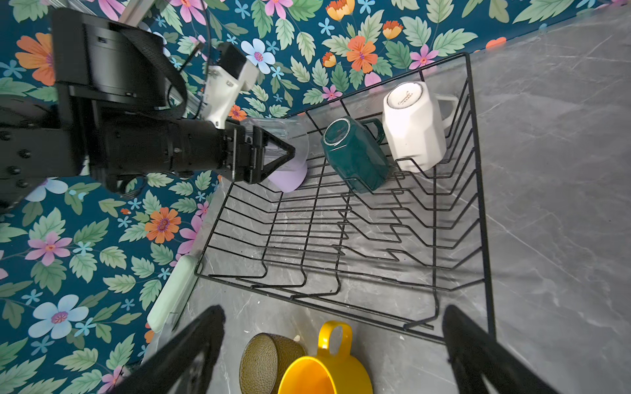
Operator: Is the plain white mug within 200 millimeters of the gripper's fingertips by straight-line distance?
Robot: no
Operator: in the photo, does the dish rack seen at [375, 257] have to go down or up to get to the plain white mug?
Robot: up
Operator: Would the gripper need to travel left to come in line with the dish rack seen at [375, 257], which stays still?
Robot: no
